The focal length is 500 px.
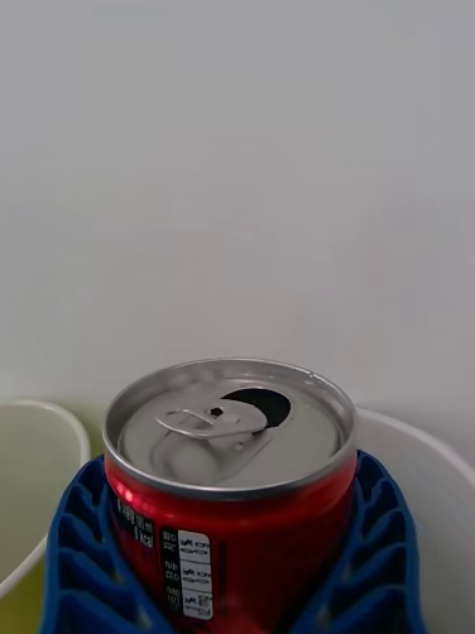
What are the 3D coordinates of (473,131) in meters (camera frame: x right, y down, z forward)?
(0.105, -0.083, 0.217)

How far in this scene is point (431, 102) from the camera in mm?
214

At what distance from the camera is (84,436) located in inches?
13.46

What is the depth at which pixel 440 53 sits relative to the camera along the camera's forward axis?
20.4cm

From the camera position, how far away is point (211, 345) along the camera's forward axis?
319 millimetres

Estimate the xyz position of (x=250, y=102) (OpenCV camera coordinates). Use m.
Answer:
(0.006, -0.104, 0.235)

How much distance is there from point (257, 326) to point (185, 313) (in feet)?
0.152

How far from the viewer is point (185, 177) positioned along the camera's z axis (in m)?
0.264

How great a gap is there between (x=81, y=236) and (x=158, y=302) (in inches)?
2.45

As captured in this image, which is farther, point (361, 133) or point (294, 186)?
point (294, 186)

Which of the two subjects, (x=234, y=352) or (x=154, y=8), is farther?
(x=234, y=352)

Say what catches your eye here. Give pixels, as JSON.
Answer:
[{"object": "can", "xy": [233, 489]}]

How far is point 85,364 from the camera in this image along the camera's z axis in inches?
14.06

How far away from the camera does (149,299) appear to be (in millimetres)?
313

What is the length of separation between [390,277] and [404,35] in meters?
0.116

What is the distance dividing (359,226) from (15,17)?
0.687 ft

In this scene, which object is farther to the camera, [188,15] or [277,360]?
[277,360]

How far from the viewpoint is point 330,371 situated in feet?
1.006
